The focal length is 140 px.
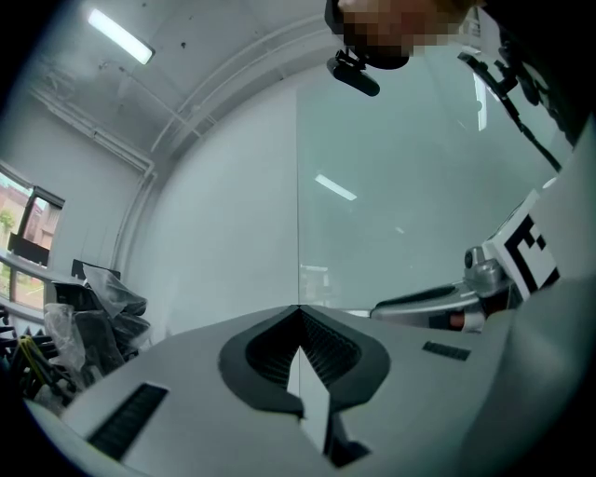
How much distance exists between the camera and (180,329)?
2.020 ft

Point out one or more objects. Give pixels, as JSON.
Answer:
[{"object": "door", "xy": [401, 186]}]
